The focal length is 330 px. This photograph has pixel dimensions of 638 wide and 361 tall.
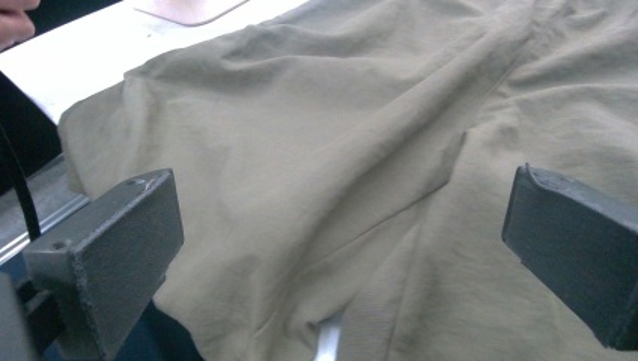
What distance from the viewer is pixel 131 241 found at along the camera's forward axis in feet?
0.232

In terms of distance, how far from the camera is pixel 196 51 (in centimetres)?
29.2

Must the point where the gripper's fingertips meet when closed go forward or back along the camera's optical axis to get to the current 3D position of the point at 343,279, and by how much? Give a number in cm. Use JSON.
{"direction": "forward", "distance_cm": 3.9}

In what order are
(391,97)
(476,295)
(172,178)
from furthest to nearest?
1. (391,97)
2. (476,295)
3. (172,178)

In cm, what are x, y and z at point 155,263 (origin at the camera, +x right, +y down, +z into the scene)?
(-3.9, 2.0, 7.9)

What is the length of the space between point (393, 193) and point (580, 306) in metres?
0.107

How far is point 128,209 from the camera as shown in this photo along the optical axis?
7.1cm

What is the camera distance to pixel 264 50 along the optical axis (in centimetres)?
28.8

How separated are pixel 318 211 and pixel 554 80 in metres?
0.185

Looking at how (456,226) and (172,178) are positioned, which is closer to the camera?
(172,178)

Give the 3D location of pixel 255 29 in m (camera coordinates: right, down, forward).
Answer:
(-0.058, -0.138, 0.298)

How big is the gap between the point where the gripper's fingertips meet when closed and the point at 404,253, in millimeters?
53

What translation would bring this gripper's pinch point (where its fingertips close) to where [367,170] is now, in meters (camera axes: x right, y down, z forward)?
(0.017, -0.012, 0.059)

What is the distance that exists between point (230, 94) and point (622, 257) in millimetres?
257

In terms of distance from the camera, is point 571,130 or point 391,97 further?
point 391,97

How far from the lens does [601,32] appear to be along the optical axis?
243 mm

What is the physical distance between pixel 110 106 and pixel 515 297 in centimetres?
31.6

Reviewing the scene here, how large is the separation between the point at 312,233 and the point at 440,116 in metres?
0.103

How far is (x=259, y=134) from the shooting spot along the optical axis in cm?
22.6

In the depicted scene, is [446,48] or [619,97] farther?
[446,48]

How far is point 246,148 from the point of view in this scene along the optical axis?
0.217 m

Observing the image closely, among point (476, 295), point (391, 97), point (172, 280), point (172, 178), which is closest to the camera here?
point (172, 178)

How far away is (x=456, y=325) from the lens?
129 mm

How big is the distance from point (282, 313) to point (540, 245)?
0.347 ft

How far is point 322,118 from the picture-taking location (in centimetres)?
22.4

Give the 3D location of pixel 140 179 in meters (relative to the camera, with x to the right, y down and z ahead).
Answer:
(-0.046, 0.000, 0.084)

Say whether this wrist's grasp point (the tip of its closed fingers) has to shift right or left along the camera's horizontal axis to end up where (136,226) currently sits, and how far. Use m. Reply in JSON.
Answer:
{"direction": "left", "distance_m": 0.049}
